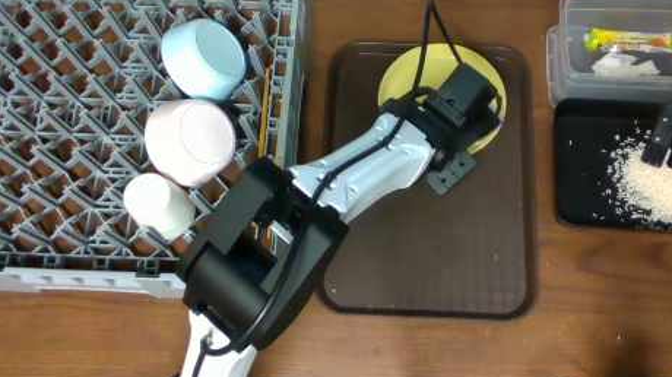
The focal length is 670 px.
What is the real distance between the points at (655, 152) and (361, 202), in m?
0.316
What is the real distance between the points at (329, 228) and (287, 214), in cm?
5.3
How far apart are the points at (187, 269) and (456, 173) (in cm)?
41.0
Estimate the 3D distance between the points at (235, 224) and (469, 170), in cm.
40.1
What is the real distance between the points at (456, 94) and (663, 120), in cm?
20.9
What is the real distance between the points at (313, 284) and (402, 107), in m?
0.220
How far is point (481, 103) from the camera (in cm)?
73.8
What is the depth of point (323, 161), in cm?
54.8
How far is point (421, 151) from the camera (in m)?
0.623
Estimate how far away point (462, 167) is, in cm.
83.3
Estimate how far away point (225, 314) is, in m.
0.506
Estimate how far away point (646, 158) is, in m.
0.672
